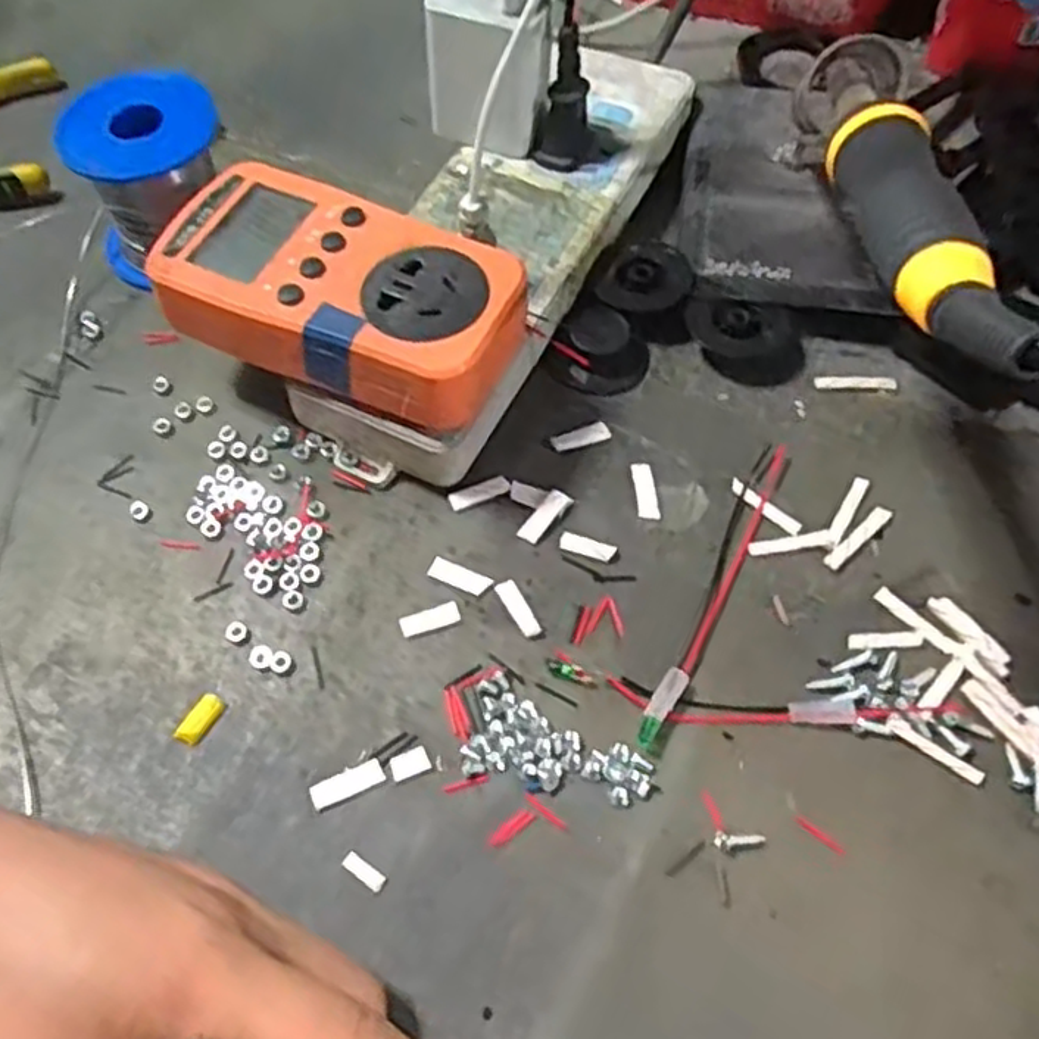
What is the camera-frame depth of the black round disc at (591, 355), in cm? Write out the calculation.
Opposite edges: (558, 328), (644, 379)
True span across the line of sight ≈ 4.0 cm
Span in pixels = √((644 - 558)² + (379 - 328)²) = 100 px
Focal length ≈ 880 px
Distance = focal length × true span / span in pixels = 880 × 4.0 / 100 = 35.2 cm
